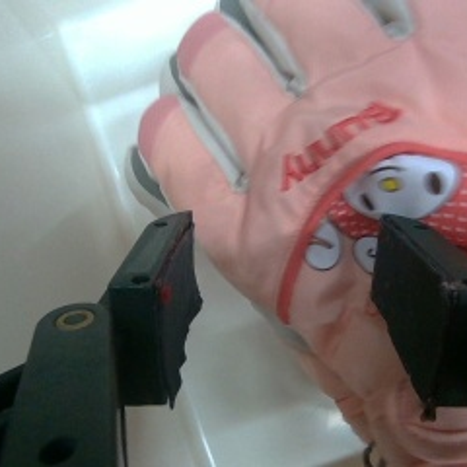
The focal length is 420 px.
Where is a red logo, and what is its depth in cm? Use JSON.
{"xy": [302, 162], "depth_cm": 9.1}
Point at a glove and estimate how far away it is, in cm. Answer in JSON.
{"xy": [349, 111], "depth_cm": 8.8}
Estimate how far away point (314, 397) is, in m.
0.190
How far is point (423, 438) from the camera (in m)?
0.086
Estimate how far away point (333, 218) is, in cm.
9.2
